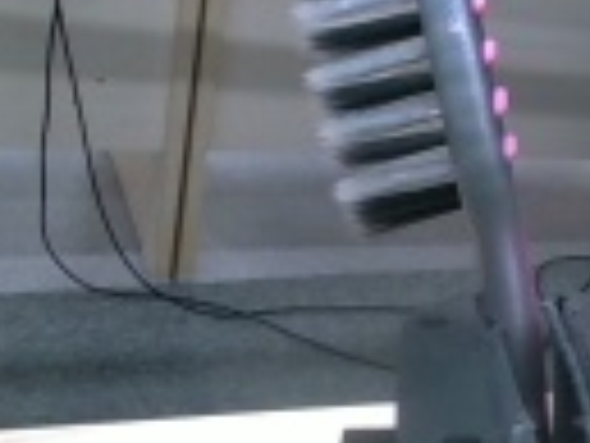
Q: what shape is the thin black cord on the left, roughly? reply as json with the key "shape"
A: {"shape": "long narrow loop"}
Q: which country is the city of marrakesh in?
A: marrakesh is in morocco.
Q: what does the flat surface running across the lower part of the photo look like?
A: it's a dull grey-green band with a slightly rough, speckled look.
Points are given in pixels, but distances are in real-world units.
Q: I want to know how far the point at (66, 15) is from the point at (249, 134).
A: 0.33 meters.
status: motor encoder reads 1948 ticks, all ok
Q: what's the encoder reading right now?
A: the encoder reads 1948 ticks.
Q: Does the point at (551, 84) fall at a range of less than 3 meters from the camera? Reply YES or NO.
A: YES.
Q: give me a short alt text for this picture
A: blurry close-up of a brush beside thin black wires
